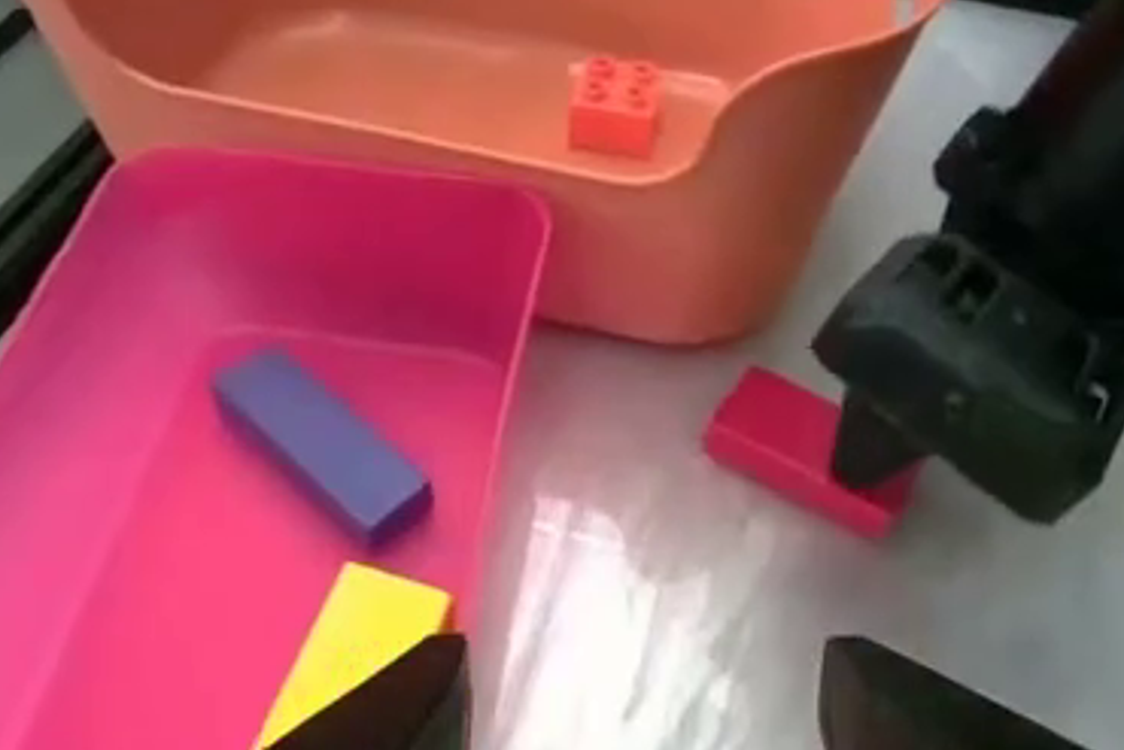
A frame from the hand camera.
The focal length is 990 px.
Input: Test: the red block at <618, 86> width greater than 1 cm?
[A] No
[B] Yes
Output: B
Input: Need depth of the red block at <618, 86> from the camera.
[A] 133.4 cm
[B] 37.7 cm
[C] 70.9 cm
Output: B
